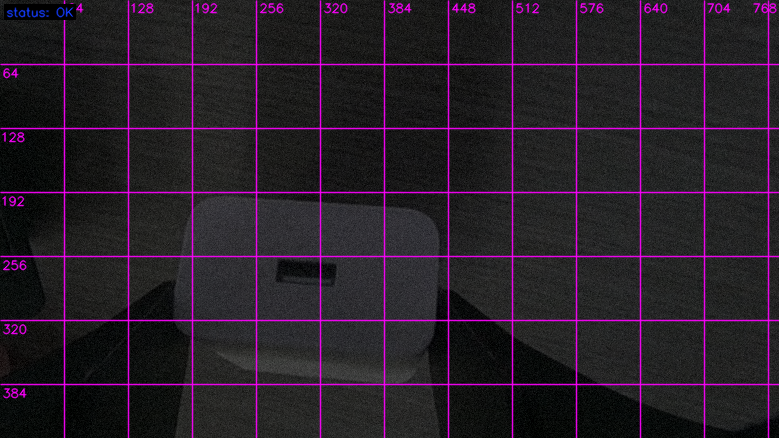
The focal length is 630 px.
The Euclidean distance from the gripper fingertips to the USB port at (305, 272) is 1.4 centimeters.
